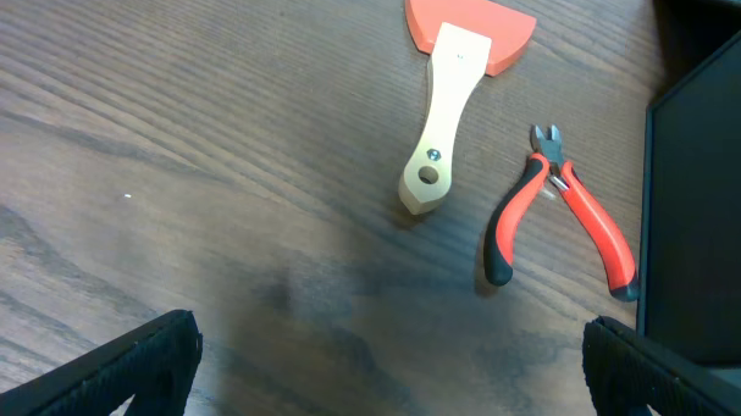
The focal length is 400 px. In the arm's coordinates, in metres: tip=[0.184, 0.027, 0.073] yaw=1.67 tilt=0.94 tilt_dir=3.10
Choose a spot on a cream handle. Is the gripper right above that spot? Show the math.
Cream handle: pixel (462, 48)
Where the gripper would land: (354, 365)
Offset right in the picture ≈ 0.055 m
Offset up in the picture ≈ 0.179 m
Picture right, in the arm's axes = (cos(yaw), sin(yaw)) = (cos(1.67), sin(1.67)) = (-0.099, 0.995)
Picture up, in the arm's axes = (-sin(yaw), cos(yaw)) = (-0.995, -0.099)
Move = offset right × picture right + offset up × picture up = 0.055 × (-0.099, 0.995) + 0.179 × (-0.995, -0.099) = (-0.184, 0.037) m
Goal = tip + move = (0.184, 0.027) + (-0.184, 0.037) = (0.000, 0.064) m
Distance to move = √((-0.184)² + 0.037²) = 0.188 m
Lined up (within 0.02 m)? 0.188 ≥ 0.02, so no
